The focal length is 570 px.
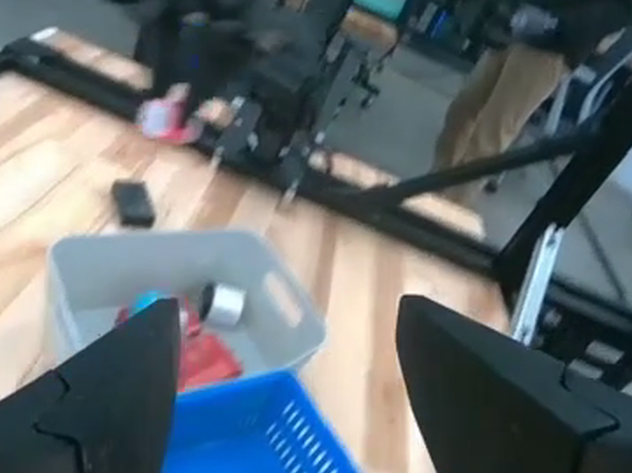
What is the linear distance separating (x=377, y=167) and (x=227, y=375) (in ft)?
8.630

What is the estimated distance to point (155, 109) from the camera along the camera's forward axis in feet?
1.390

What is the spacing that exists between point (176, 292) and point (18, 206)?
0.604ft

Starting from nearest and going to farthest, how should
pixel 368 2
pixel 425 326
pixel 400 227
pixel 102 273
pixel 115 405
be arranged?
pixel 115 405 → pixel 425 326 → pixel 102 273 → pixel 400 227 → pixel 368 2

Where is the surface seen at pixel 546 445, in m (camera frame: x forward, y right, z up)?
(0.068, 0.026, -0.023)

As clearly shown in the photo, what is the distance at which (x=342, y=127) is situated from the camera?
323.7 cm

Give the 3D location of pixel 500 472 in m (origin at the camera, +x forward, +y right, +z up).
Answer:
(0.077, 0.023, -0.030)

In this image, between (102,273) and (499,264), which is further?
(499,264)

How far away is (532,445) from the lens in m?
0.070

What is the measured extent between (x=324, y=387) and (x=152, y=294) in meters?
0.179

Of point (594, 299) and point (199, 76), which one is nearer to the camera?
point (199, 76)

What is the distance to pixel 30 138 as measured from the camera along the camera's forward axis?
2.046 ft

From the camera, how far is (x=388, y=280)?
2.321 ft

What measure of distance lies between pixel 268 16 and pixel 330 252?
36.1 centimetres

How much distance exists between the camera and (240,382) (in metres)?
0.406

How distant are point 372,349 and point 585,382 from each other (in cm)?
52.7

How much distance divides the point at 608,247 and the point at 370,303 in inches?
129.13

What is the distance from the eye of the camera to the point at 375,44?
1886mm

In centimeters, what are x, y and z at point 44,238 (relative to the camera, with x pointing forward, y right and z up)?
(51.2, -25.6, -0.2)

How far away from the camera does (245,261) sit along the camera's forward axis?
52.1cm

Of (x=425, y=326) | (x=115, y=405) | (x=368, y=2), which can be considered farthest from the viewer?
(x=368, y=2)

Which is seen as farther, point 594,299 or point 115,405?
point 594,299

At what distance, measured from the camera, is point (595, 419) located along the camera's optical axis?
6.6 centimetres
